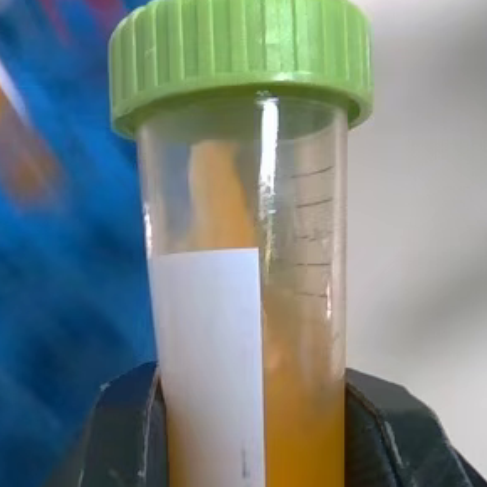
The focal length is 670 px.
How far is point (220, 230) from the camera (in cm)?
7.7
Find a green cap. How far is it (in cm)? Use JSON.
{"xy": [259, 34], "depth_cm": 7.3}
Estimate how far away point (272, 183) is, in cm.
7.7
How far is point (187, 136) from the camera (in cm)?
7.8
